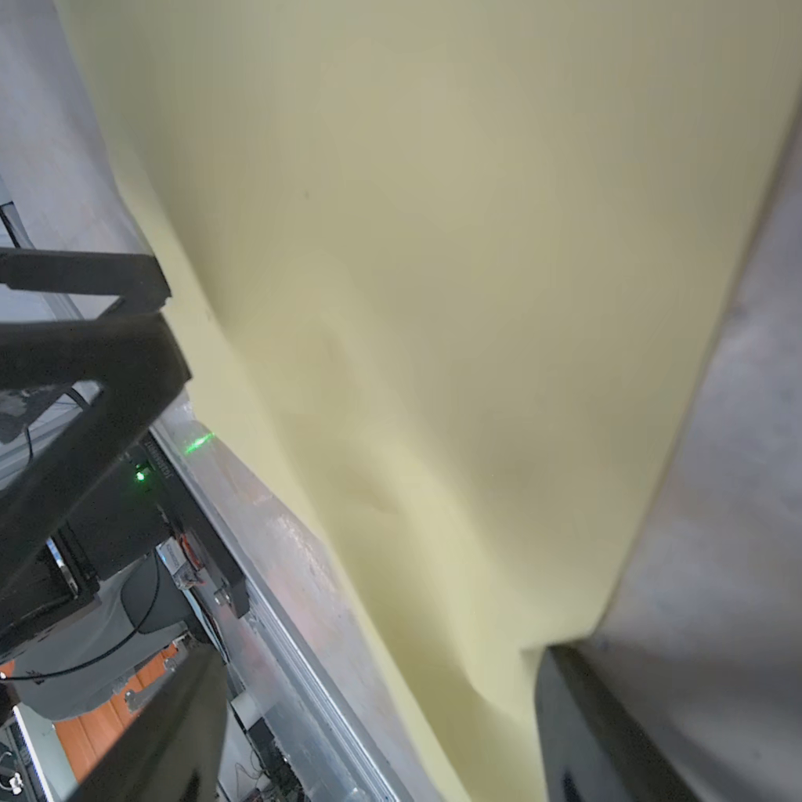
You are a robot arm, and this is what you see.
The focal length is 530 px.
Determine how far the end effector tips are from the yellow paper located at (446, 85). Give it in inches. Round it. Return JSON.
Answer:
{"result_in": 3}
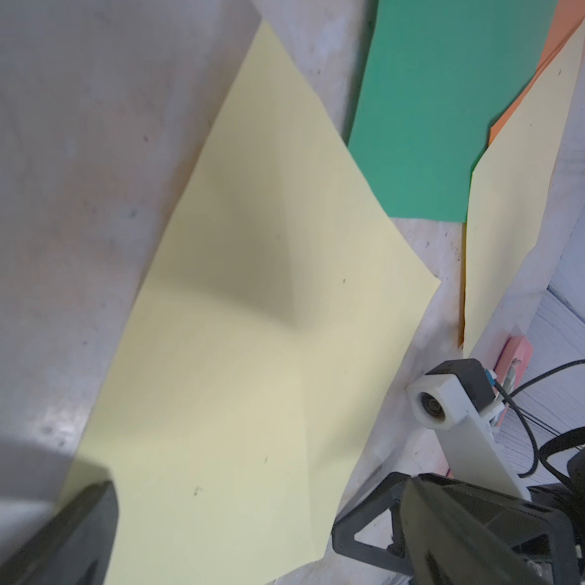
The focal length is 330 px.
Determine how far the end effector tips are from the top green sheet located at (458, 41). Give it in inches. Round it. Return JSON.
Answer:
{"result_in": 7}
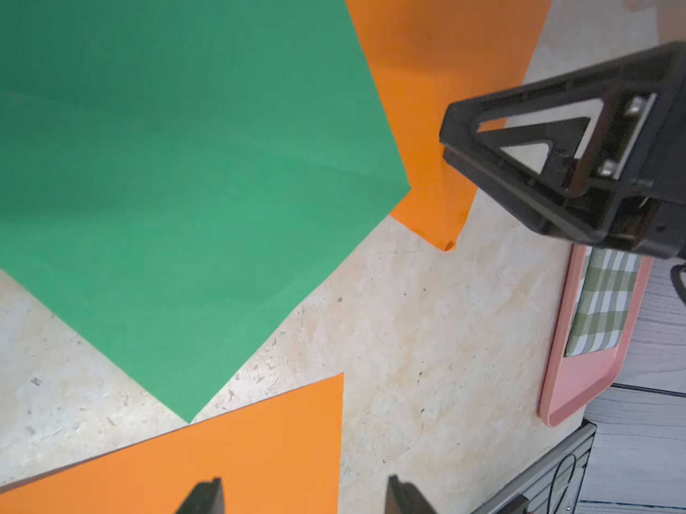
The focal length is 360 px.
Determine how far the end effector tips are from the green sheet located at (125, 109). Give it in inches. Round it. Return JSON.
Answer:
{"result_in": 6}
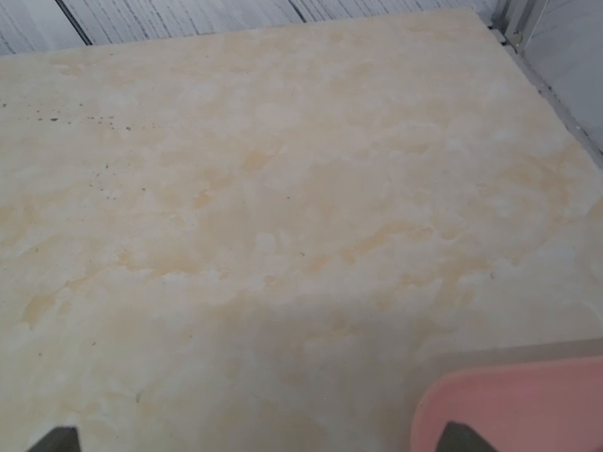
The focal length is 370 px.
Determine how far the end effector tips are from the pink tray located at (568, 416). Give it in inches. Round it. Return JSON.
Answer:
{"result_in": 6}
